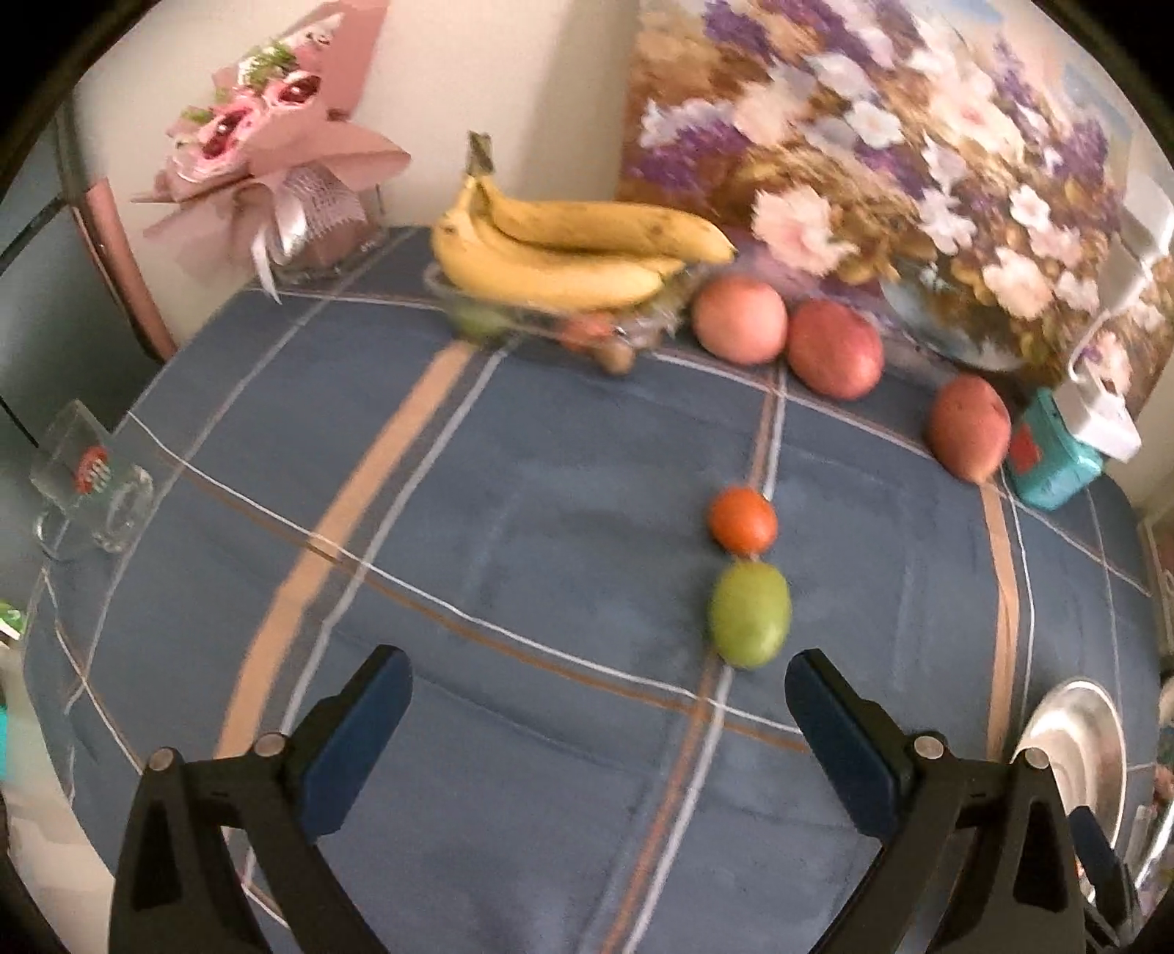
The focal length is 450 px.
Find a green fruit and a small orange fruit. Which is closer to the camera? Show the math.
Green fruit: at (750, 613), depth: about 19.0 cm
Small orange fruit: at (743, 519), depth: about 22.2 cm
Depths: 19.0 < 22.2
Closer: green fruit
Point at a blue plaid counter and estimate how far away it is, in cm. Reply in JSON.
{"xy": [513, 514], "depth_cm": 24.8}
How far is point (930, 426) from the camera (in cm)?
28.3
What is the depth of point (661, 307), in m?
0.266
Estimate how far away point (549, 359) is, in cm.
31.2
